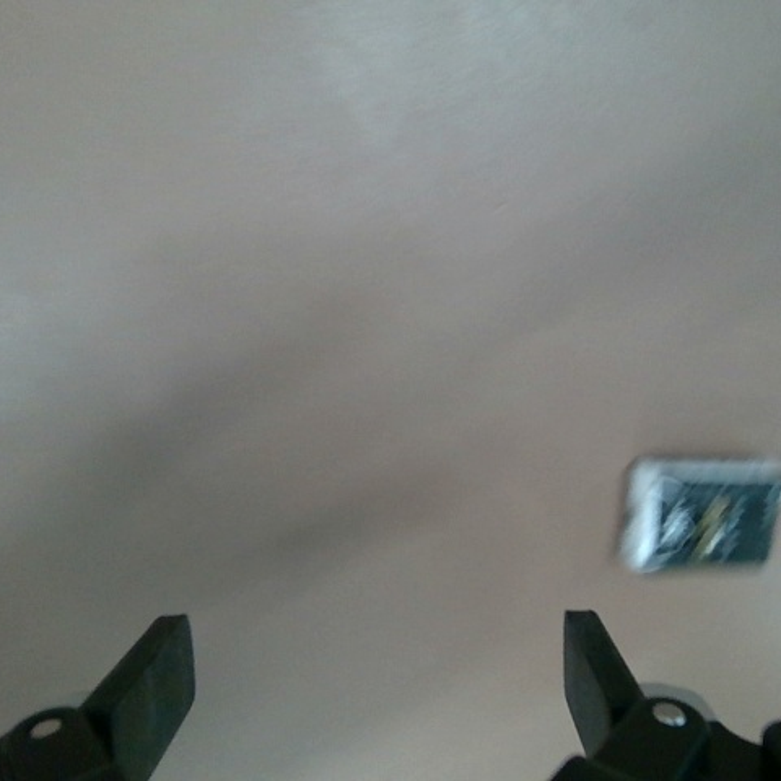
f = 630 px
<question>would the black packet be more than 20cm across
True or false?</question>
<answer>false</answer>
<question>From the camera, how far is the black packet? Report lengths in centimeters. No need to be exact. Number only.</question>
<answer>33</answer>
